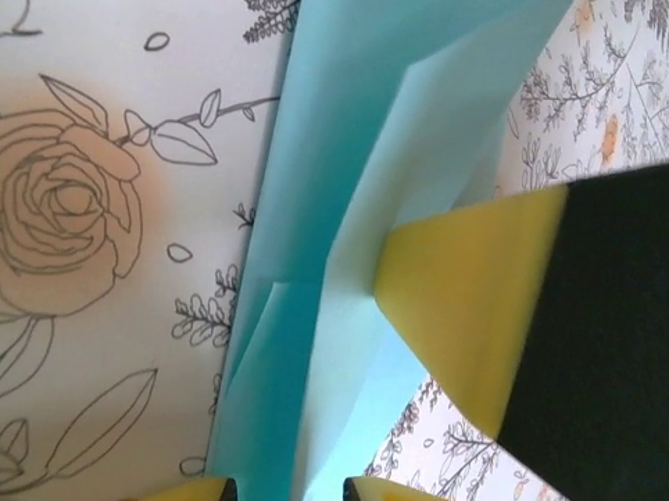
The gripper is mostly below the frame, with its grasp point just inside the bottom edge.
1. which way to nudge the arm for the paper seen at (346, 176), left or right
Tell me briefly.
Going by the photo, right.
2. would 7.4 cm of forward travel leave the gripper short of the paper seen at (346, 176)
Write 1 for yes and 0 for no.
0
